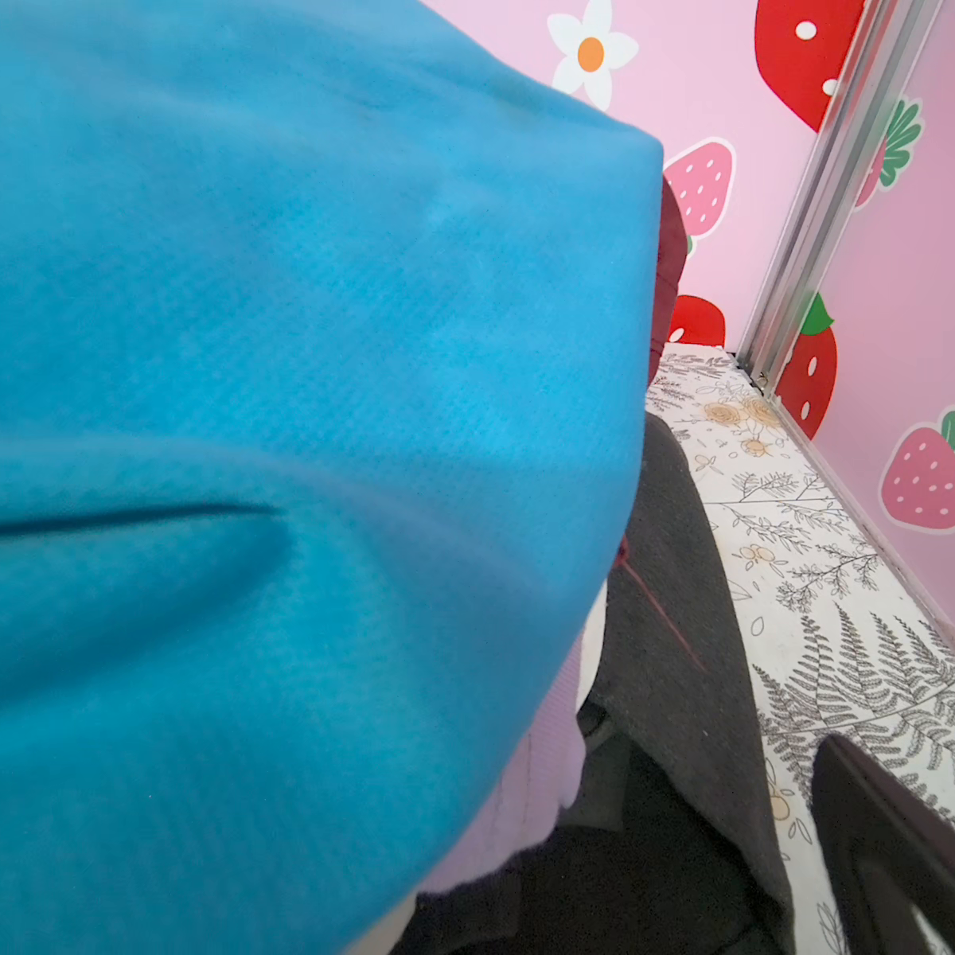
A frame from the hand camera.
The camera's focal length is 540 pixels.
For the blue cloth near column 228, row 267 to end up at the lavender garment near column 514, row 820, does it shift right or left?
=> Right
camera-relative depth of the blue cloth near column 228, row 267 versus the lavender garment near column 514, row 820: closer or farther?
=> Closer
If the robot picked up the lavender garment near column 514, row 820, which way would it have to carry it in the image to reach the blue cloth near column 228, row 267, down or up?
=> Up
